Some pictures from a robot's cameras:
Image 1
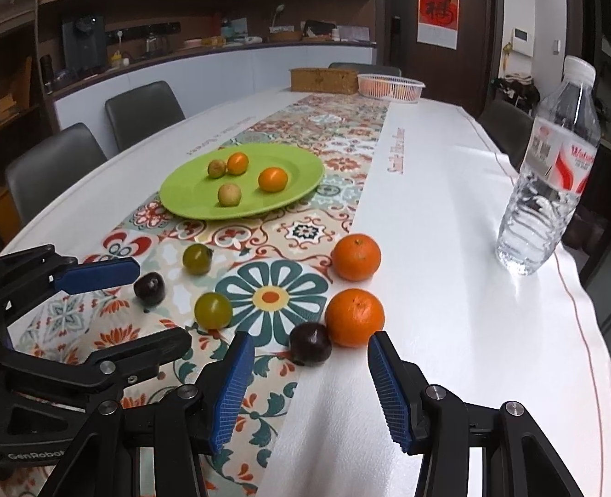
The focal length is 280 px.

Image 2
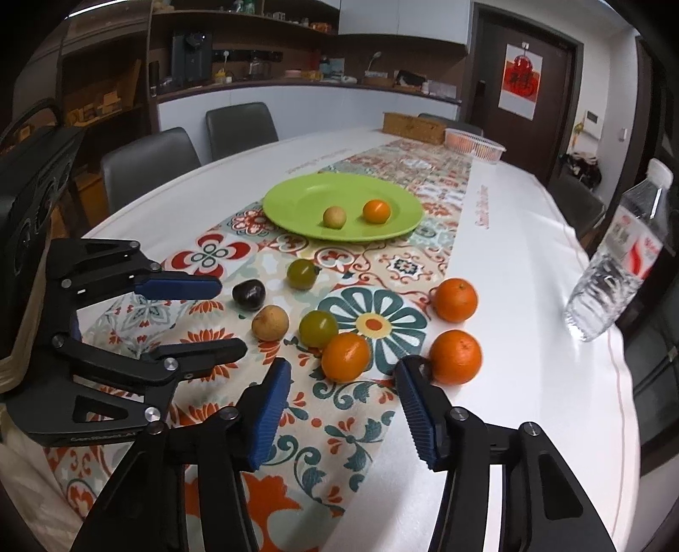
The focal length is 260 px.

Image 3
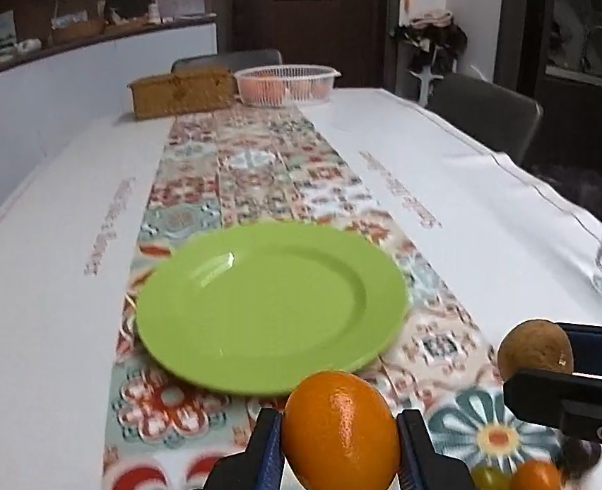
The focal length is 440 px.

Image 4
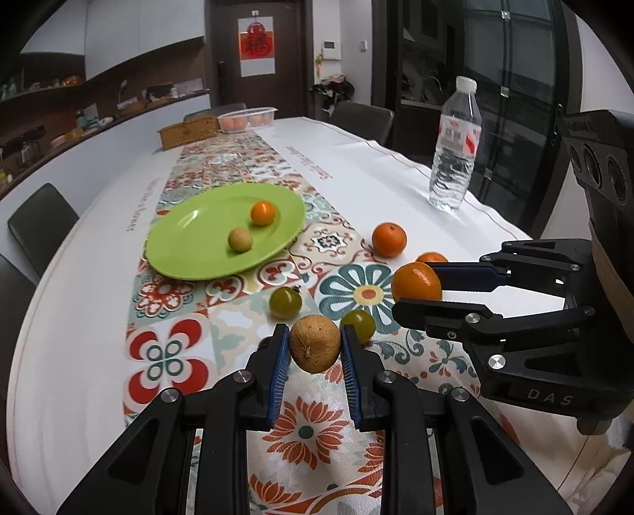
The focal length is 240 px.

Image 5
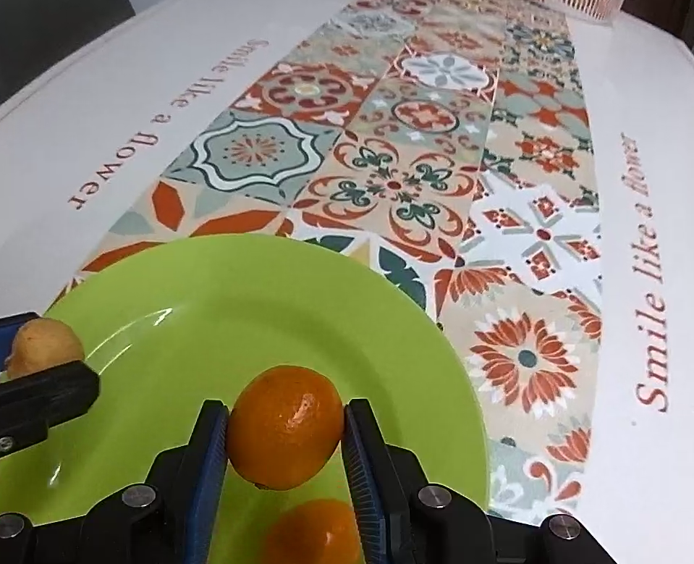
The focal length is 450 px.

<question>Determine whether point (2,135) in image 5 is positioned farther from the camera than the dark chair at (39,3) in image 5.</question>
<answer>No.</answer>
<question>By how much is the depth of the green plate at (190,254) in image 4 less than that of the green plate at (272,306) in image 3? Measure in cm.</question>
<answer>8.2 cm.</answer>
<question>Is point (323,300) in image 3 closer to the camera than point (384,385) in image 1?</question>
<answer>No.</answer>
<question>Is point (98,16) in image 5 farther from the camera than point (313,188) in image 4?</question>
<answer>Yes.</answer>
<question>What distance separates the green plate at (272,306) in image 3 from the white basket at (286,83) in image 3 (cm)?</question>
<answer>78.1 cm.</answer>
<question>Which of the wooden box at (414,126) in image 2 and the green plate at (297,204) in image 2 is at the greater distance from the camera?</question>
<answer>The wooden box.</answer>
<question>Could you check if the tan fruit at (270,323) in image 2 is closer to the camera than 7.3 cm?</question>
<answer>No.</answer>
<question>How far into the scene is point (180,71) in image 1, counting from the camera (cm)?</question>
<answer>116.7 cm.</answer>
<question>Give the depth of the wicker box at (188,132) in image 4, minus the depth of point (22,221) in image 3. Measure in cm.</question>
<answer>24.3 cm.</answer>
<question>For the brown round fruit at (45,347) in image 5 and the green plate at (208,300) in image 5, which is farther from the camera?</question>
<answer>The green plate.</answer>
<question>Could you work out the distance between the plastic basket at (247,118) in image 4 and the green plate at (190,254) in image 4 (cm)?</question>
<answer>79.0 cm.</answer>
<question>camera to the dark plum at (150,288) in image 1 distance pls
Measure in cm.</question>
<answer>20.5 cm.</answer>
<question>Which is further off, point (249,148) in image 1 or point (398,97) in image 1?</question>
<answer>Point (398,97) in image 1.</answer>
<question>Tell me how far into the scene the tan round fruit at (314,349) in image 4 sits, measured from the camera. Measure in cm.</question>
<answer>10.6 cm.</answer>
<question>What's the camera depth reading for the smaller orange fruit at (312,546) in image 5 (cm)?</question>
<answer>12.5 cm.</answer>
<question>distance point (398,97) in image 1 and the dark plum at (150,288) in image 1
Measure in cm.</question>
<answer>97.7 cm.</answer>
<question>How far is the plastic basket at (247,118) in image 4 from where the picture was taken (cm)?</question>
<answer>80.0 cm.</answer>
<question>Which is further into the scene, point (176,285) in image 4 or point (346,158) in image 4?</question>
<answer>Point (346,158) in image 4.</answer>
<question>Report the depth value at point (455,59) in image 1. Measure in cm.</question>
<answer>166.0 cm.</answer>
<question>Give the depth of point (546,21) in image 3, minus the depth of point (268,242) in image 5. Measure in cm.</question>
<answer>136.5 cm.</answer>
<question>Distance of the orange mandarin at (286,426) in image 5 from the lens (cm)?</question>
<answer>10.5 cm.</answer>
